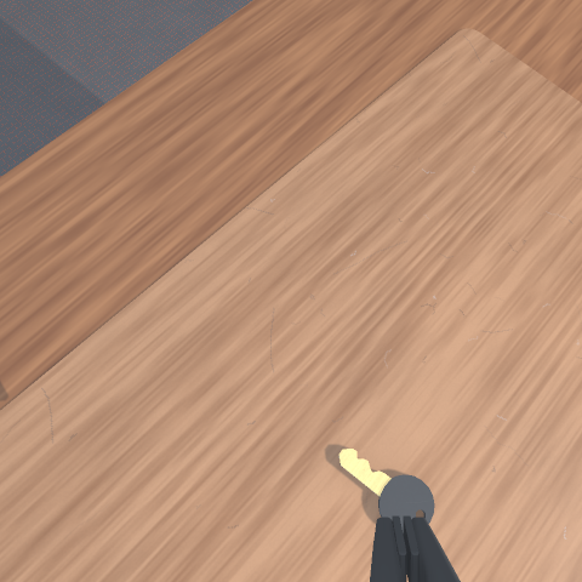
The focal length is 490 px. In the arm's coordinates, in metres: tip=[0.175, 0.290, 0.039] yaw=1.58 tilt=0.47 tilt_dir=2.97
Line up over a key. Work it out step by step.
Key: pixel (391, 490)
Where the gripper would land: (365, 517)
Offset right in the picture ≈ 0.010 m
Offset up in the picture ≈ 0.010 m
Picture right, in the arm's axes = (cos(yaw), sin(yaw)) = (cos(1.58), sin(1.58)) = (-0.009, 1.000)
Picture up, in the arm's axes = (-sin(yaw), cos(yaw)) = (-1.000, -0.009)
Move = offset right * picture right + offset up * picture up = 0.010 * (-0.009, 1.000) + 0.010 * (-1.000, -0.009) = (-0.010, 0.010) m
New position = tip + move = (0.175, 0.290) + (-0.010, 0.010) = (0.165, 0.300) m
Distance to move = sqrt((-0.010)^2 + 0.010^2) = 0.014 m
Lined up already (within 0.02 m)? 0.014 < 0.02, so yes
